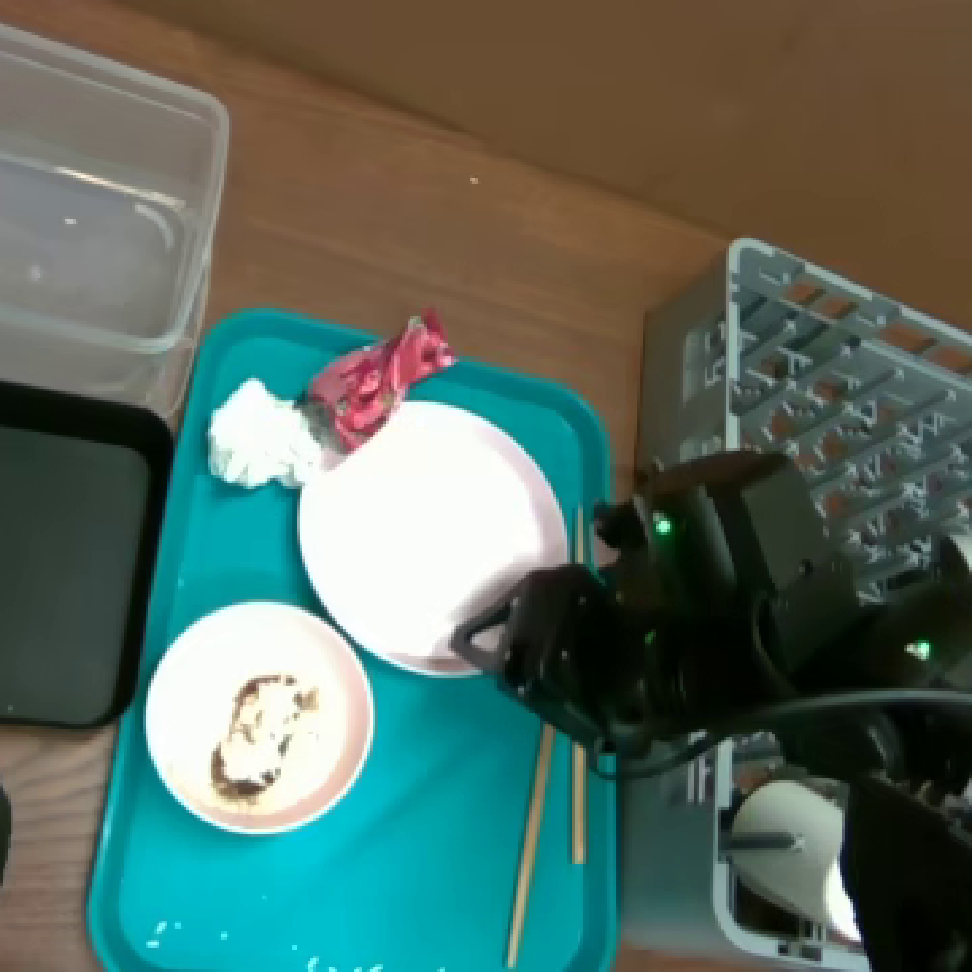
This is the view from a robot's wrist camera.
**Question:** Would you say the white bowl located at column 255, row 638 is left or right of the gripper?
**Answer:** left

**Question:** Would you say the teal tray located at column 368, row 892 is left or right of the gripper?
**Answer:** left

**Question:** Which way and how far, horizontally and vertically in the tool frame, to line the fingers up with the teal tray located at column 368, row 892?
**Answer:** left: 3.4 cm; down: 34.9 cm

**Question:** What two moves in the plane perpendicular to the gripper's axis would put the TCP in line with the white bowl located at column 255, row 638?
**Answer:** left: 9.8 cm; down: 21.9 cm

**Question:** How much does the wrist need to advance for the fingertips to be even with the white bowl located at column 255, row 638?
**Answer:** 33.3 cm

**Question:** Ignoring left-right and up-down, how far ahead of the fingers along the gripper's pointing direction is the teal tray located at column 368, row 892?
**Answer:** 27.2 cm

